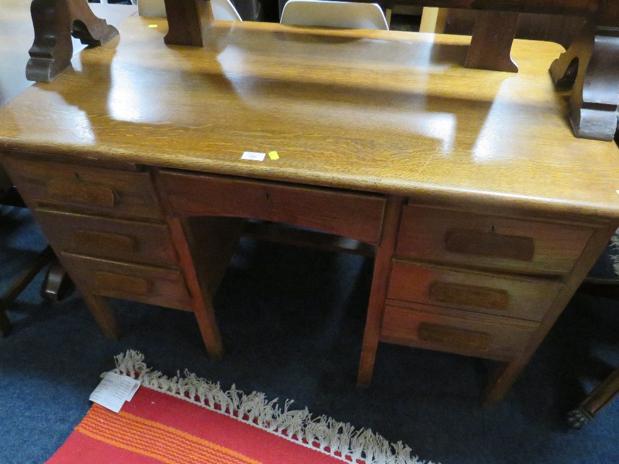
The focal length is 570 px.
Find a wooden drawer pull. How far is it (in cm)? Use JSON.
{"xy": [489, 244], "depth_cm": 122.8}
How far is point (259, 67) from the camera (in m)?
1.537
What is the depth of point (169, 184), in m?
1.291
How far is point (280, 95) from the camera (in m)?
1.409
